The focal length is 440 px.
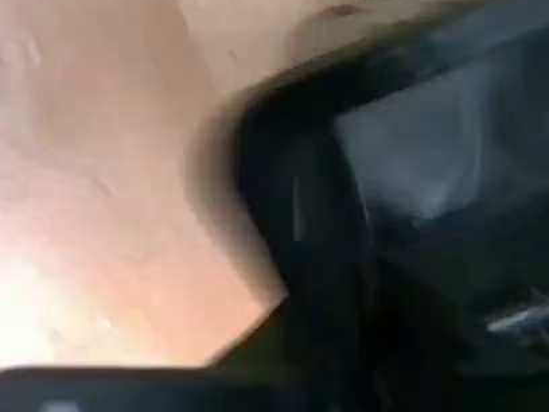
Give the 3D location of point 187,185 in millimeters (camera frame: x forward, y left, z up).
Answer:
(101, 19, 5)

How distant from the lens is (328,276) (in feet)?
0.297

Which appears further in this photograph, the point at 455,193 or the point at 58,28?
the point at 455,193

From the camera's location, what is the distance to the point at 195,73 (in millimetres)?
87

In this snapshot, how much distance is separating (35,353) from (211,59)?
0.089 metres

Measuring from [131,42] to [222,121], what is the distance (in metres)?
0.024

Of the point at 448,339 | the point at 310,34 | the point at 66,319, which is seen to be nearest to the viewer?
the point at 448,339

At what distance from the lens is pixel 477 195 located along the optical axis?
116mm

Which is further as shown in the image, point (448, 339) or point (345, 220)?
point (345, 220)

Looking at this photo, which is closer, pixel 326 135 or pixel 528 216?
pixel 326 135

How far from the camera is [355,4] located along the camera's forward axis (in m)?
0.085

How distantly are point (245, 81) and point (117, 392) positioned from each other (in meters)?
0.068

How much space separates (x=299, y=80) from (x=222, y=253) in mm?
49

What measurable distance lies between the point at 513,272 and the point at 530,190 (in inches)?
1.15

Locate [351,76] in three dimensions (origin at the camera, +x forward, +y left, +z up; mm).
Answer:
(88, -16, 27)

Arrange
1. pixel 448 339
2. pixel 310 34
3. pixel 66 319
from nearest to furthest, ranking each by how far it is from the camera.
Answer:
1. pixel 448 339
2. pixel 310 34
3. pixel 66 319

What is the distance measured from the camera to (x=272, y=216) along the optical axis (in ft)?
0.314

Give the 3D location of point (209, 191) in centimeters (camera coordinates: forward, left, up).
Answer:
(10.3, 1.5, 0.3)

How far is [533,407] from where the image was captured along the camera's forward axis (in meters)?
0.037

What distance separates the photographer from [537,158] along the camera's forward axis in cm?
11.3

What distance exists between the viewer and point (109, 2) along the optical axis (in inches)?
2.97

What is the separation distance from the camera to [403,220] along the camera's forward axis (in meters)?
0.116
